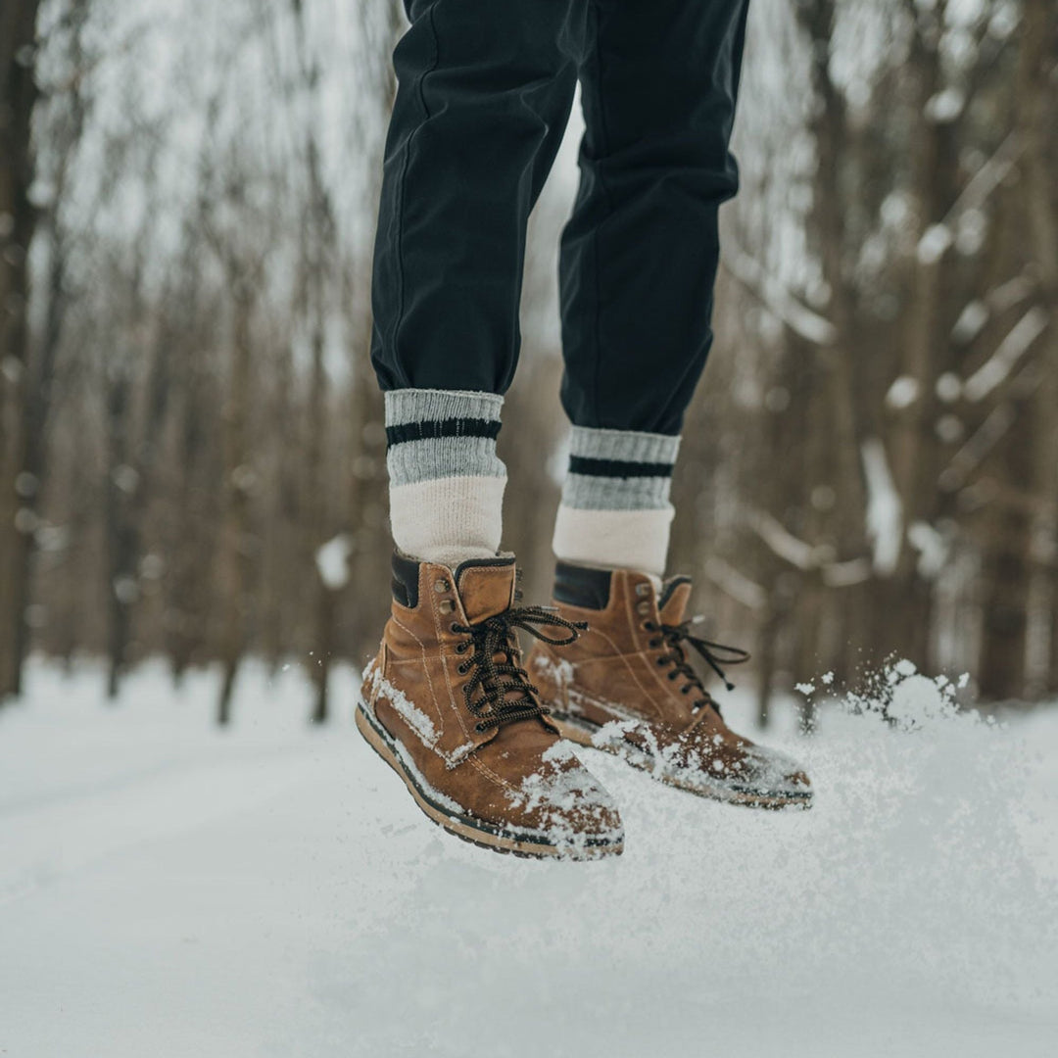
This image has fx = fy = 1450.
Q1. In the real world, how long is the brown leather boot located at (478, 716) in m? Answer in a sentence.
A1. The true length of the brown leather boot located at (478, 716), not its pixel size, is 0.30 metres.

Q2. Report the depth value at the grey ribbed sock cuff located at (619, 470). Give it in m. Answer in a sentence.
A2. From where the picture was taken, the grey ribbed sock cuff located at (619, 470) is about 1.48 metres away.

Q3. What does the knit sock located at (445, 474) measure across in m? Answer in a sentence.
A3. A grasp on the knit sock located at (445, 474) requires a jaw opening of about 0.10 metres.

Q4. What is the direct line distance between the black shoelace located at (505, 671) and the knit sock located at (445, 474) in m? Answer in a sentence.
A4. In the real scene, the black shoelace located at (505, 671) and the knit sock located at (445, 474) are separated by 0.19 metres, point to point.

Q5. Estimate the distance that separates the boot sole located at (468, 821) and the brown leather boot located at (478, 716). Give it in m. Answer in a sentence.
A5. The direct distance between the boot sole located at (468, 821) and the brown leather boot located at (478, 716) works out to 0.10 metres.

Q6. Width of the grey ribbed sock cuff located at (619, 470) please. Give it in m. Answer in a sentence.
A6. A grasp on the grey ribbed sock cuff located at (619, 470) requires a jaw opening of about 0.11 metres.

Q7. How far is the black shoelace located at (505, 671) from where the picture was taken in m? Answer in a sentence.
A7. Relative to the camera, the black shoelace located at (505, 671) sits at a depth of 1.30 metres.

